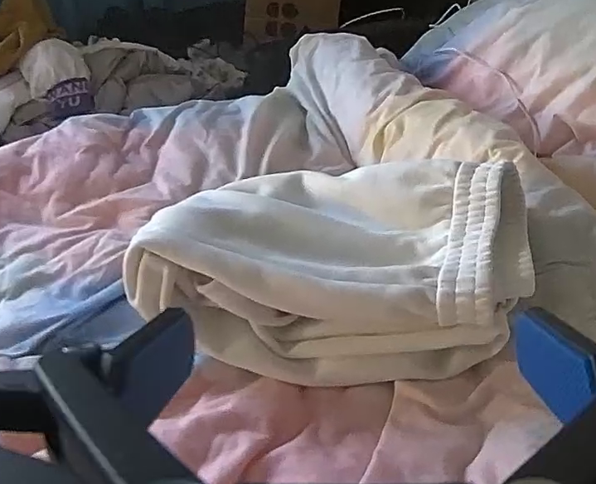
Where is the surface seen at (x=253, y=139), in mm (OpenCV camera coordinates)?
(-59, -132, 799)

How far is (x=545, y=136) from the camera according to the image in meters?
0.75

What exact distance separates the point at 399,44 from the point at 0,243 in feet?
3.54

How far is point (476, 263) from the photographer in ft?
1.33

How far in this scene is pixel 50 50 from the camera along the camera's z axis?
1279mm

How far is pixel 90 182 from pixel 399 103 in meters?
0.41

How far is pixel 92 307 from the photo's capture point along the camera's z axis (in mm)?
549

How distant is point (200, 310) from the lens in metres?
0.46

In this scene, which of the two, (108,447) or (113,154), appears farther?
(113,154)

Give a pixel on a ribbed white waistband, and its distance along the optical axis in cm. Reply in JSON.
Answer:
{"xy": [470, 249], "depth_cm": 41.6}

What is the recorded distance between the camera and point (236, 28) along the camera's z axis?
191.8 cm

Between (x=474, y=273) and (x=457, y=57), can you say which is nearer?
(x=474, y=273)

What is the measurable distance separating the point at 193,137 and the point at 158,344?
2.397 feet

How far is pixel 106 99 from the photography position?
1328 mm

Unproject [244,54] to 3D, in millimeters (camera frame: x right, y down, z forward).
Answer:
(-168, -568, 1832)

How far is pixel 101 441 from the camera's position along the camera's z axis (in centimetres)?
7.1

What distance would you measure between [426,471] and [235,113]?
0.64 metres

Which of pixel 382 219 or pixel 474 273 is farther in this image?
pixel 382 219
